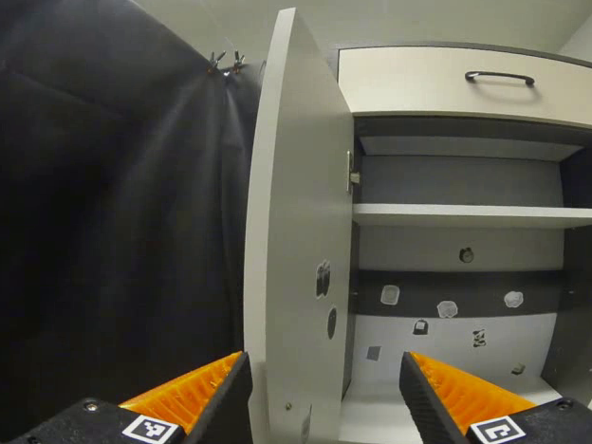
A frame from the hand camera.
Relative to the camera, the open grey shoe cabinet @ (471, 81) sits at a depth of 0.349 meters.
The range from the camera to point (503, 151) is 0.497 meters.
Along the camera's viewing axis, point (249, 266) is 0.165 meters out.
In this photo, of point (520, 317) and point (246, 88), the more distant one is point (246, 88).
The straight-line distance between the open grey shoe cabinet @ (471, 81) and point (249, 266) is 0.427 meters.
The z-distance from the camera to point (202, 90) is 0.842 meters.
Between point (501, 127) and point (191, 140), the one that comes first in depth is point (501, 127).
